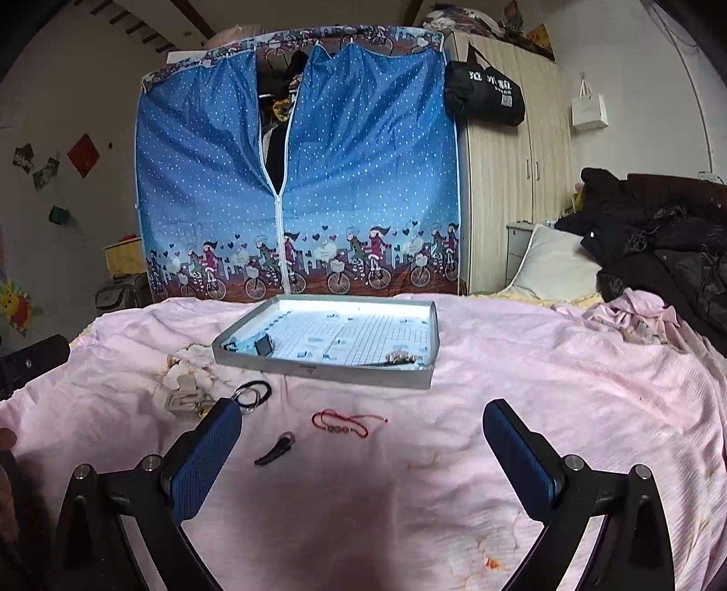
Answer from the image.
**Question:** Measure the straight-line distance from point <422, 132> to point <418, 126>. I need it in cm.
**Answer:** Roughly 3.2 centimetres.

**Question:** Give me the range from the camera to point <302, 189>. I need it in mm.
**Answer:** Roughly 1115 millimetres from the viewpoint.

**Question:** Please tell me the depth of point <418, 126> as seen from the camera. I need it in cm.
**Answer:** Maybe 107.1 centimetres.

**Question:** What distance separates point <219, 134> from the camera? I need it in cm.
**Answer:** It's about 100.8 centimetres away.

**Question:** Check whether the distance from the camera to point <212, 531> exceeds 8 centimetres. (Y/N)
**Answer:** Y

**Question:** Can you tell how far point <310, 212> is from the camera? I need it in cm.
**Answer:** It's about 113.1 centimetres away.

